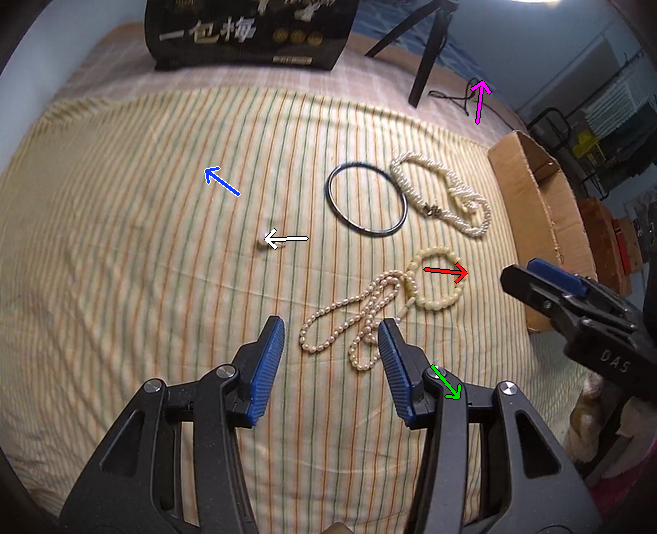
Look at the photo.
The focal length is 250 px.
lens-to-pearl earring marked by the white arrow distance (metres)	0.162
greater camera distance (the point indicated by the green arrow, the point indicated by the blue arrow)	point indicated by the blue arrow
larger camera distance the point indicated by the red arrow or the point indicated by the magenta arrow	point indicated by the magenta arrow
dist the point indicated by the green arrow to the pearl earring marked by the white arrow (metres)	0.140
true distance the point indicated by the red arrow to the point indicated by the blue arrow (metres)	0.235
